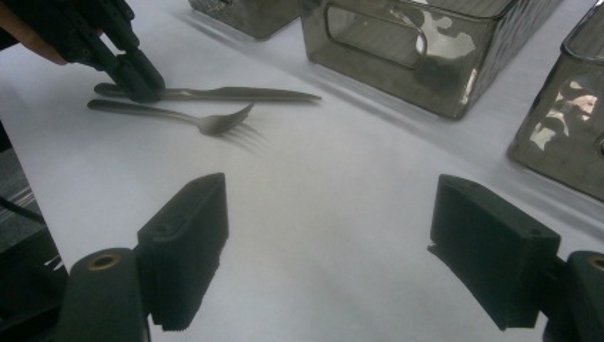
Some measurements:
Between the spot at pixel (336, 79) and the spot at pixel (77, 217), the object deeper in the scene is the spot at pixel (336, 79).
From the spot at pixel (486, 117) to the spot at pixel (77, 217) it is 30.2cm.
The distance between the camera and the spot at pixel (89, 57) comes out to 23.8cm.
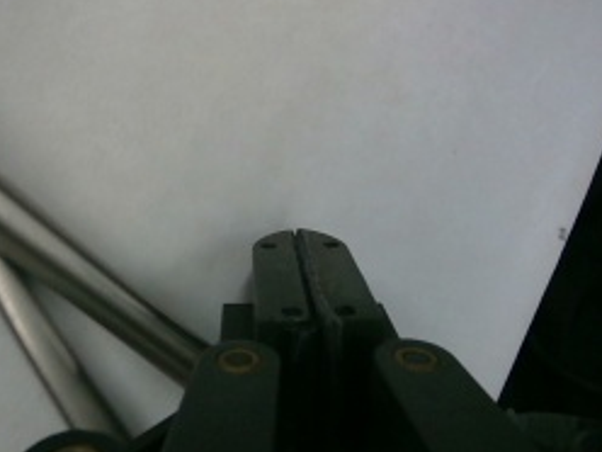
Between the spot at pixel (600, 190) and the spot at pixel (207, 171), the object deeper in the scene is the spot at pixel (600, 190).
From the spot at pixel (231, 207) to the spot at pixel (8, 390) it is 5.4cm.
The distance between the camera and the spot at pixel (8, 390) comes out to 9.1cm.
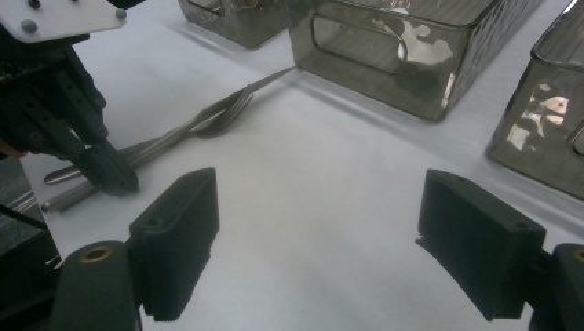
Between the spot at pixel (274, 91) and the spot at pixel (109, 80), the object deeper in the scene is the spot at pixel (109, 80).
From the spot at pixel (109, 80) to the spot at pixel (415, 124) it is 32.7cm.
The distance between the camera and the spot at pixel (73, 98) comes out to 19.8cm.
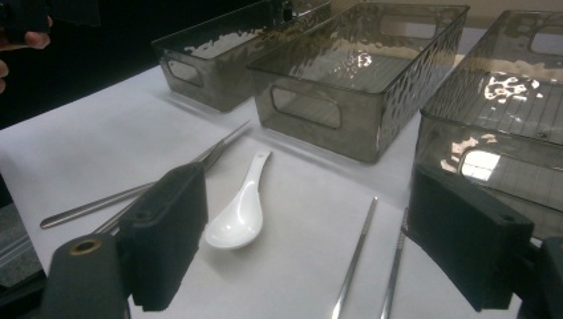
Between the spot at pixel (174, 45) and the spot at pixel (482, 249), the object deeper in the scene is the spot at pixel (174, 45).
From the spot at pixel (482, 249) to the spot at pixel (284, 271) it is 15.7cm.
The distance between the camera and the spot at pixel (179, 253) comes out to 7.5cm.
